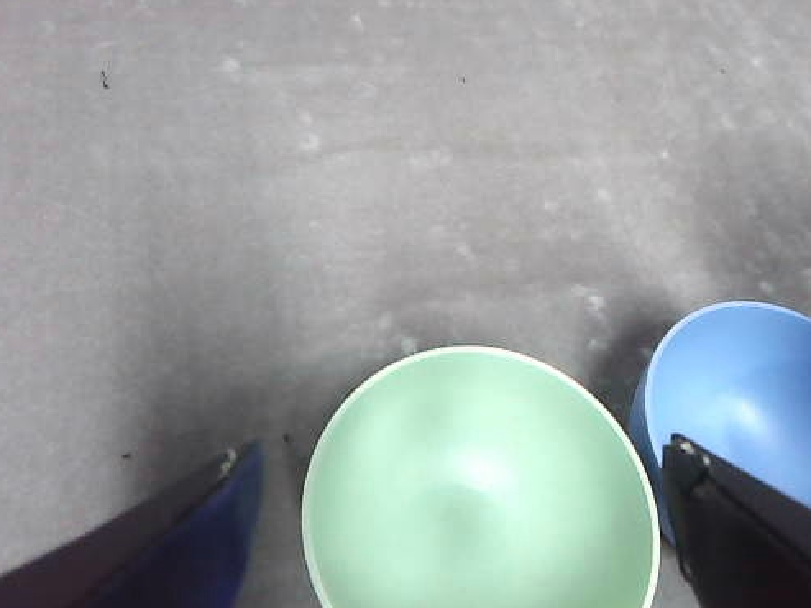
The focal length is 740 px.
If the gripper moves 40 cm in the direction it points, is it still short of the green bowl at (481,526), or not? Write 1 for yes and 0 for no.
0
If the gripper moves 60 cm in the direction it points, is it still short of the blue bowl at (790,428), or not? Write 1 for yes and 0 for no.
0
I'm trying to aim at the green bowl at (481,526) — tell me the sideways and up/down shift. Answer in cm. Round it.
Slide 1 cm to the right and 16 cm down.
Is the blue bowl at (790,428) located on the left relative to the gripper in this image? Write 1 for yes and 0 for no.
0
